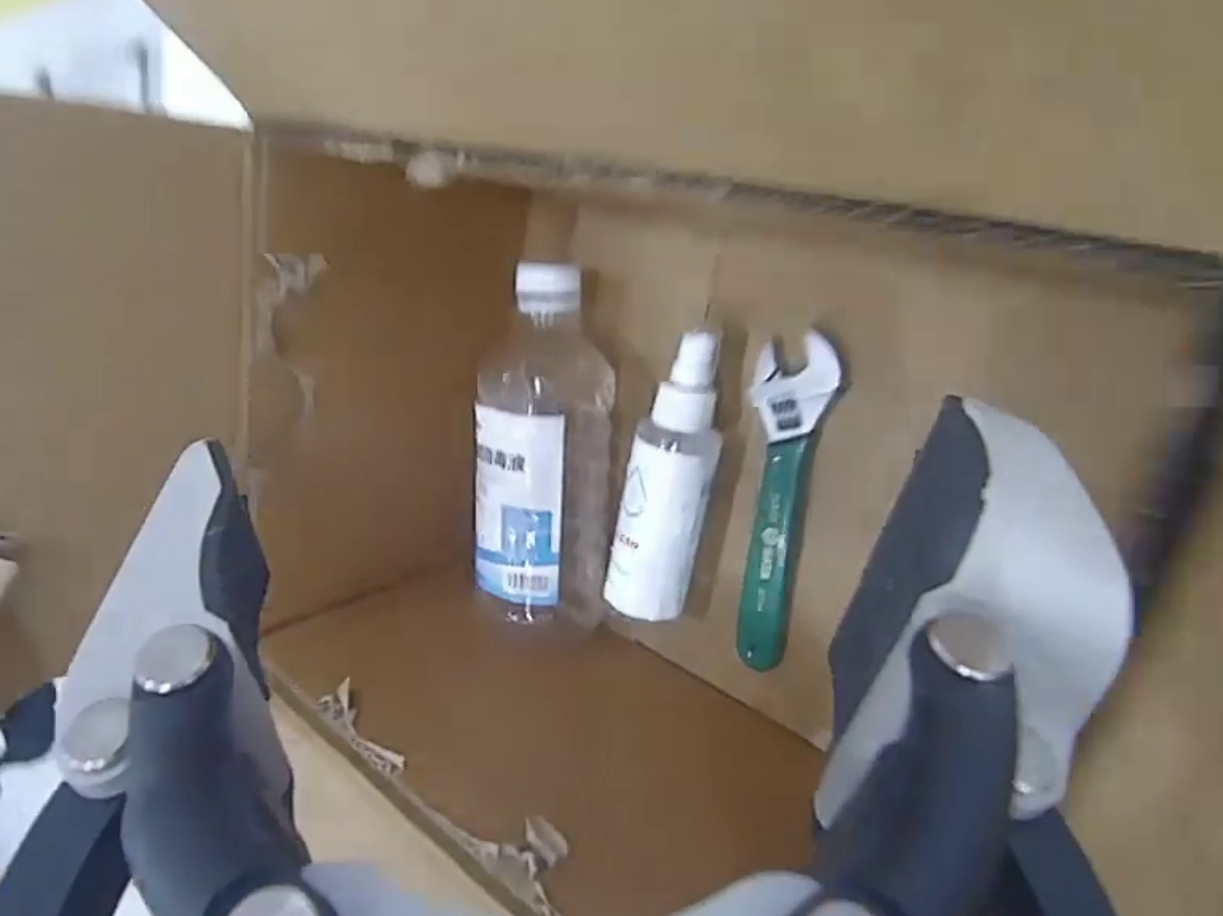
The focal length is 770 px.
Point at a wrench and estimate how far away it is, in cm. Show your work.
Position in the image: (792, 402)
Opposite edges: (737, 651), (807, 334)
Span in the image = √((807 − 737)² + (651 − 334)²) = 325 px
Actual span ≈ 14.5 cm
Depth = focal length × actual span ÷ span in the image = 770 × 14.5 ÷ 325 = 34.4 cm
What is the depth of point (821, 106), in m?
0.129
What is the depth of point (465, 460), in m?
0.422
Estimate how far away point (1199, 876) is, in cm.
11.5
